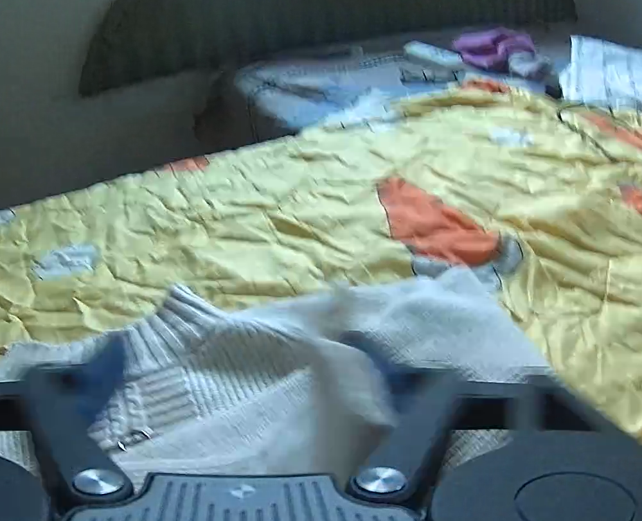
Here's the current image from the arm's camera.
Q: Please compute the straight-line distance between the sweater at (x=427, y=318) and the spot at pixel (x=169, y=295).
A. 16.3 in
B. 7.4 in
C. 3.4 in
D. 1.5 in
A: B
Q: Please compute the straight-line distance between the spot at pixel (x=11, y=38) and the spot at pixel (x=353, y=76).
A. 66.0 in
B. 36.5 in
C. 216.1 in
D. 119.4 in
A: B
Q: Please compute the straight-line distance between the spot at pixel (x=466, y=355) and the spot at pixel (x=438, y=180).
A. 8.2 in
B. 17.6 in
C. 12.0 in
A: C
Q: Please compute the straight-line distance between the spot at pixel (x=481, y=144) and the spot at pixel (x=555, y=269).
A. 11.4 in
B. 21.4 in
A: A
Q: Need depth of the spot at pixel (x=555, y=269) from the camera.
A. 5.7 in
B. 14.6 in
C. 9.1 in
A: B
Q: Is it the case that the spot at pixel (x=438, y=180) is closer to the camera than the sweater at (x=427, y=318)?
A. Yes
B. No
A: B
